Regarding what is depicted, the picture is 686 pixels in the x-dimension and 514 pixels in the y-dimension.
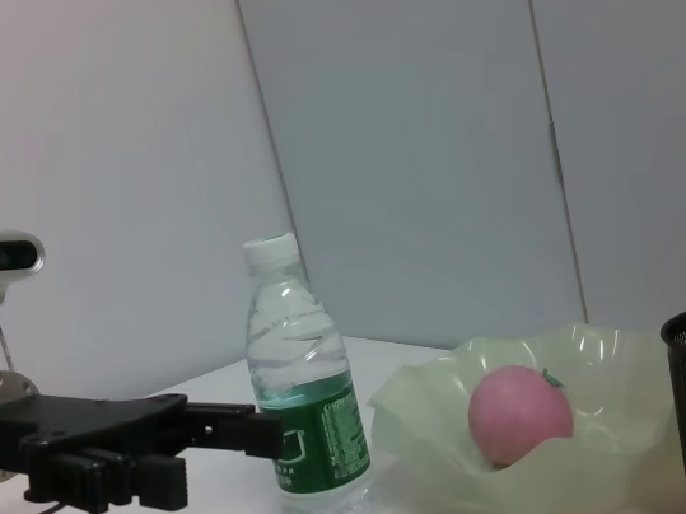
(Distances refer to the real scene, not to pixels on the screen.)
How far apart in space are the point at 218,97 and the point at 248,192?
11.7cm

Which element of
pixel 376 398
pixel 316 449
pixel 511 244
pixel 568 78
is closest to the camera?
pixel 316 449

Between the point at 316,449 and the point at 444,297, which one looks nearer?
the point at 316,449

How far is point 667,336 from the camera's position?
35.3 centimetres

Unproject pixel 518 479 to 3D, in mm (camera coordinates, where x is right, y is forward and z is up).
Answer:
(89, 392, -113)

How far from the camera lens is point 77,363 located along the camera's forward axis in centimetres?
84.4

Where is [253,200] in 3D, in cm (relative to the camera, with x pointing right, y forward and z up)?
(-10.9, 93.9, 6.9)

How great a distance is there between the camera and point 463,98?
68.0 centimetres

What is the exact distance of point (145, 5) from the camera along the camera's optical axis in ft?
2.878

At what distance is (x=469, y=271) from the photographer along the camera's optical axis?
2.394 ft

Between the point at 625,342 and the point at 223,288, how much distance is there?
517 millimetres

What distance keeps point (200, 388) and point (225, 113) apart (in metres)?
0.325

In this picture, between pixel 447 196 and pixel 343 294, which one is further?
pixel 343 294

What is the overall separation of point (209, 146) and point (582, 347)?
525 millimetres

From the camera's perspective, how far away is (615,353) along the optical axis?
20.98 inches

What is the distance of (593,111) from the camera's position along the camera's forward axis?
22.88 inches

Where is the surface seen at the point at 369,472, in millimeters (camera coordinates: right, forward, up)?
(16, 465, -131)

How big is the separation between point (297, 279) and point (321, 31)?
0.436 meters

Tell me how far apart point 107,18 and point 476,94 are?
0.437 metres

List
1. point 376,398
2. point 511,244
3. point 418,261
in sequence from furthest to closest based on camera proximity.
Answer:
point 418,261 → point 511,244 → point 376,398

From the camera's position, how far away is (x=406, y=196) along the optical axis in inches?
30.43

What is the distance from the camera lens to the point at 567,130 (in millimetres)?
604

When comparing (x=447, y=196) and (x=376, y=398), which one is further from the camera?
(x=447, y=196)
